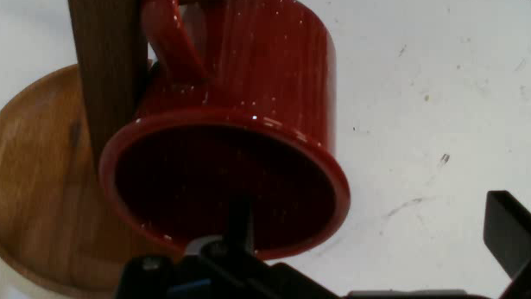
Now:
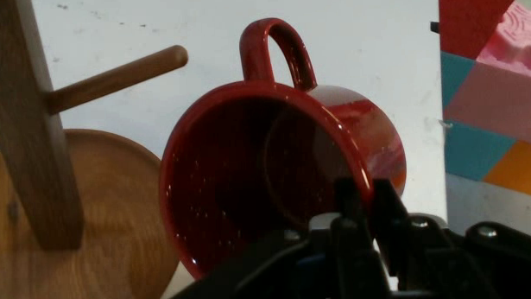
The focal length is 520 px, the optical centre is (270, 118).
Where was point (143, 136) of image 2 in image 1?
hidden
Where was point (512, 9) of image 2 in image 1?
out of view
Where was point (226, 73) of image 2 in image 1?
hidden
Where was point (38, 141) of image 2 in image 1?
[122, 39]
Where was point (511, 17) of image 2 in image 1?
out of view
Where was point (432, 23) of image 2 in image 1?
out of view
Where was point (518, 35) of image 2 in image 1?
out of view
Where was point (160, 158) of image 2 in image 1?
hidden
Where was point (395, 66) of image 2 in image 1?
[488, 28]
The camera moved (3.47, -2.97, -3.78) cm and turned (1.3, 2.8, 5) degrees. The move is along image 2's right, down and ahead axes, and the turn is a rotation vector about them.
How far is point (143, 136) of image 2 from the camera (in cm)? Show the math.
In image 1: hidden, so can't triangulate
Depth ≈ 38.7 cm
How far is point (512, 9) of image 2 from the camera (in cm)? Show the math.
In image 1: out of view, so can't triangulate
Depth ≈ 91.3 cm
